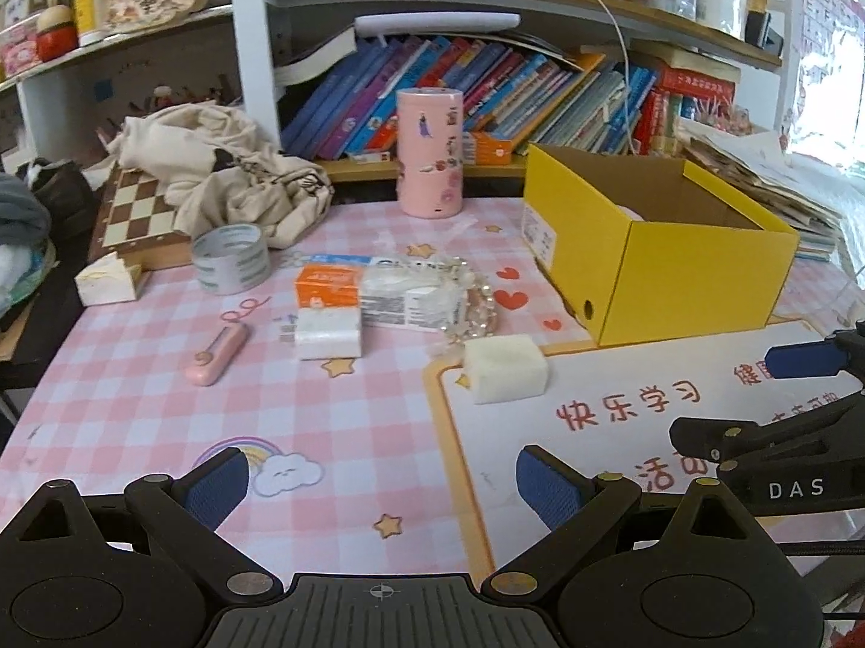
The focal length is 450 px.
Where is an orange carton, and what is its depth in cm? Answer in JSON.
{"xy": [325, 284], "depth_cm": 37.3}
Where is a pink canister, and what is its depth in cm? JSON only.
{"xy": [429, 151], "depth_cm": 50.8}
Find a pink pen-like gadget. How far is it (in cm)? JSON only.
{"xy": [218, 352], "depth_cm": 34.7}
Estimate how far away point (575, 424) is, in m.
0.29
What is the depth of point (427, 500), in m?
0.26
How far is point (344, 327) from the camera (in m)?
0.35
